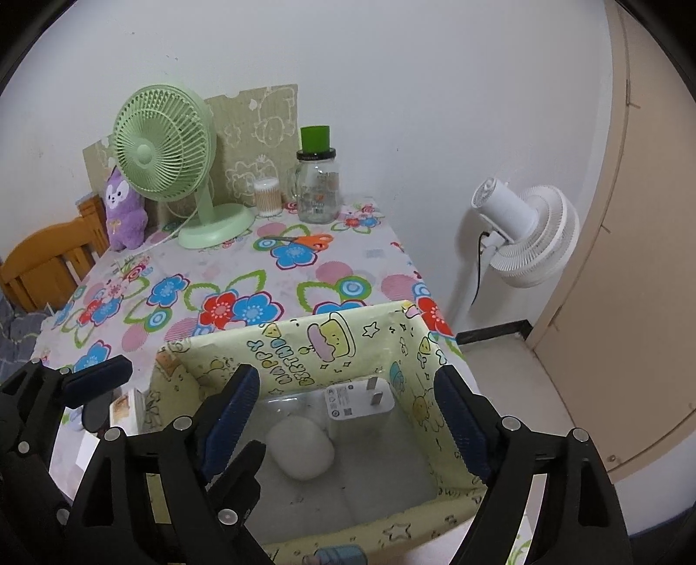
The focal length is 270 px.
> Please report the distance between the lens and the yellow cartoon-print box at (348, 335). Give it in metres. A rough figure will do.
Somewhere near 0.20 m.
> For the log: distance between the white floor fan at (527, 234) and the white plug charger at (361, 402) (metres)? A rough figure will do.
Roughly 0.57 m.
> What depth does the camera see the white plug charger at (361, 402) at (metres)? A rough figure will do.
Around 0.17 m.
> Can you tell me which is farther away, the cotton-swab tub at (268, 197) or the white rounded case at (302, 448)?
The cotton-swab tub is deeper.
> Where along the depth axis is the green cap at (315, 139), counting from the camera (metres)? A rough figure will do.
The green cap at (315, 139) sits about 0.40 m away.
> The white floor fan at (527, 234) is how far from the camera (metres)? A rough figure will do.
The white floor fan at (527, 234) sits about 0.51 m away.
